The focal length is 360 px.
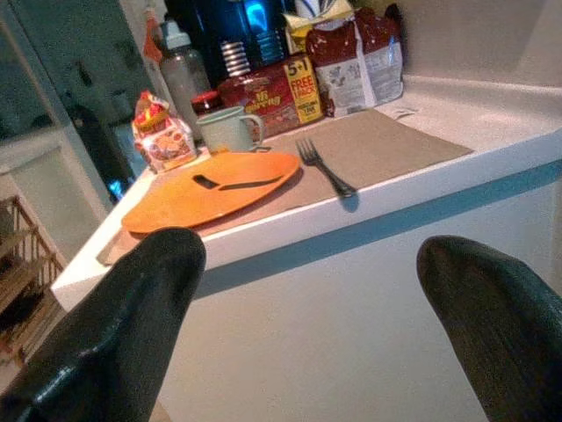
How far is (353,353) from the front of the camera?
1.570ft

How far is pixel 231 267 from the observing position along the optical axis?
39.2cm

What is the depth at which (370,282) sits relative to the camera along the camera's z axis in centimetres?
43.1

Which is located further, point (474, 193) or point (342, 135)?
point (342, 135)

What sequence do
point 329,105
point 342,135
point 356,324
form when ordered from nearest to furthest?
point 356,324
point 342,135
point 329,105

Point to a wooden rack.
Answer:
[26, 263]

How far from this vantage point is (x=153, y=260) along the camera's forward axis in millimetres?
77

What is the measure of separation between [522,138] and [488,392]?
38.2 cm

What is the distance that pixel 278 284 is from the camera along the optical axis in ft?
1.351

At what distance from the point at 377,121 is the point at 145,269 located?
0.557 m

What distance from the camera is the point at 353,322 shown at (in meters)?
0.455

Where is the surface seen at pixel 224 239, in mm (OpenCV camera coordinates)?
(-61, 29, 361)

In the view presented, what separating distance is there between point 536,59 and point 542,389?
0.458 m

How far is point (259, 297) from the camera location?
1.365 feet

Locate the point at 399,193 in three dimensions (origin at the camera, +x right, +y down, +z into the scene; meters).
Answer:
(0.120, -0.017, 0.374)

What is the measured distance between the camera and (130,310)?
0.209 ft

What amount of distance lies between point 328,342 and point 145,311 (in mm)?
432

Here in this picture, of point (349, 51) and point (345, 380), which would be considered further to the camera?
point (349, 51)
